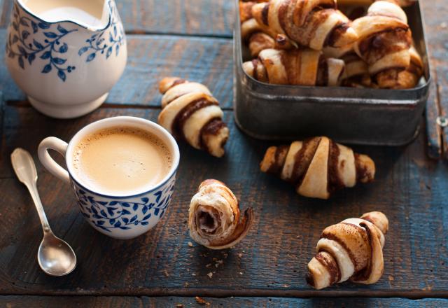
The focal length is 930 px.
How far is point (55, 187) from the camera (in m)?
0.675
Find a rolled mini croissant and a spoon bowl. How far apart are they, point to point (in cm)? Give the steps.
Rolled mini croissant: at (318, 166), depth: about 66.8 cm
Spoon bowl: at (56, 256), depth: about 62.8 cm
Offset across the image: about 19.1 cm
Depth offset = 66.8 - 62.8 = 4.0 cm
Total distance = sqrt(offset across the image^2 + depth offset^2) = sqrt(19.1^2 + 4.0^2) = 19.5 cm
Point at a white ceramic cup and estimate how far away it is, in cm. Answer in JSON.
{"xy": [115, 206], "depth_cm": 59.5}
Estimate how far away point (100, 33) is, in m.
0.659
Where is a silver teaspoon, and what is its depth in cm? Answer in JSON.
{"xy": [50, 244], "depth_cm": 63.2}
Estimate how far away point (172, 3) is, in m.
0.844
